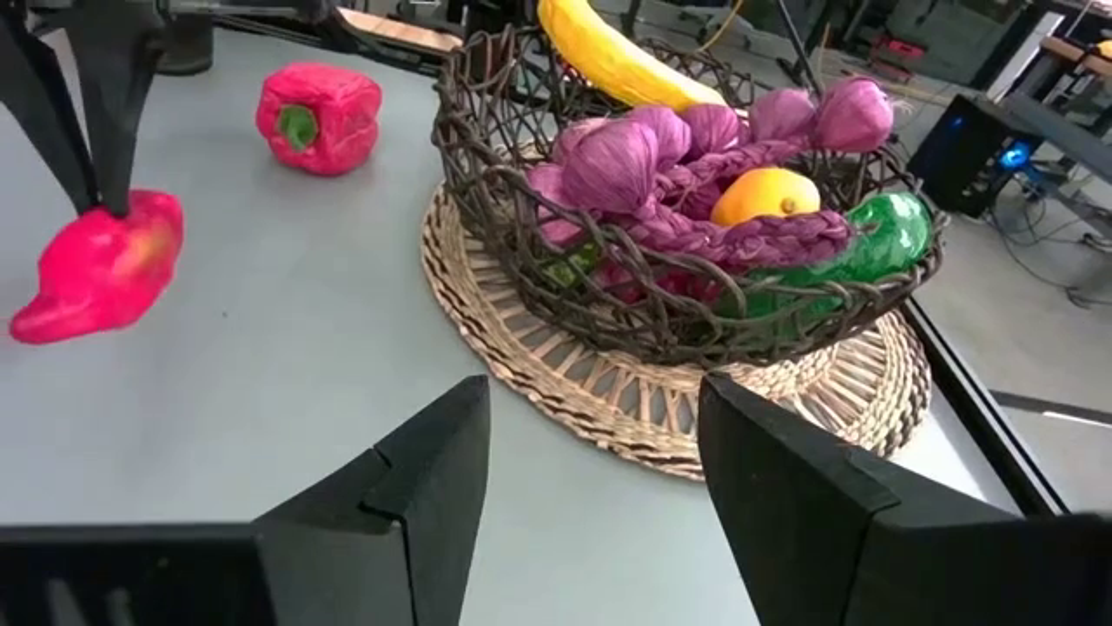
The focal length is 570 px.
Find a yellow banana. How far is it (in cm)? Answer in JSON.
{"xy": [622, 70], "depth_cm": 39.3}
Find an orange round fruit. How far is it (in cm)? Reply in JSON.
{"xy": [774, 192], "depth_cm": 30.0}
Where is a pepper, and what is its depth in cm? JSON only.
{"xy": [322, 101], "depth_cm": 37.4}
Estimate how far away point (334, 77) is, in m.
0.394
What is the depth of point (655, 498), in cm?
27.2
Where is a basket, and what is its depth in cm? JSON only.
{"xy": [692, 332], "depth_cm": 27.2}
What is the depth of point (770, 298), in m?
0.248
